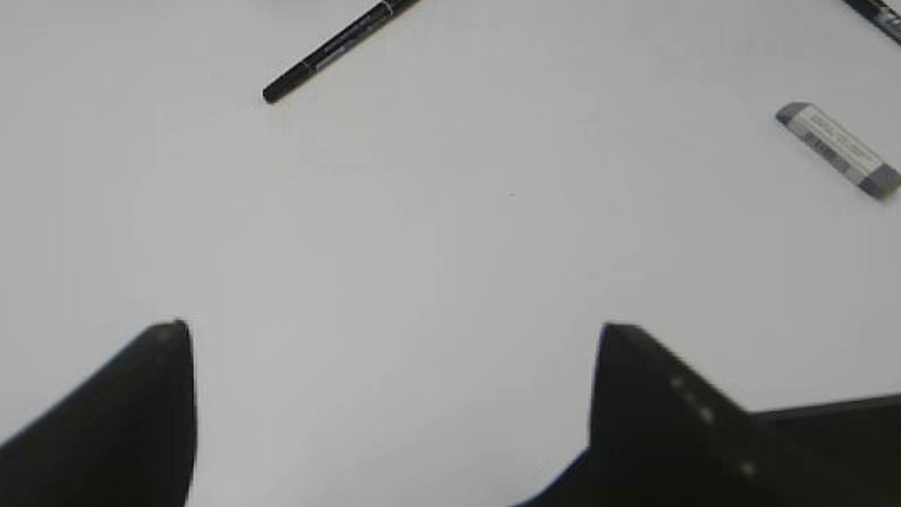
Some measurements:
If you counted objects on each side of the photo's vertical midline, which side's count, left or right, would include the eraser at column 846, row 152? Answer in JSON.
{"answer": "right"}

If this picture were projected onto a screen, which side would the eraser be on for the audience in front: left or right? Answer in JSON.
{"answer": "right"}

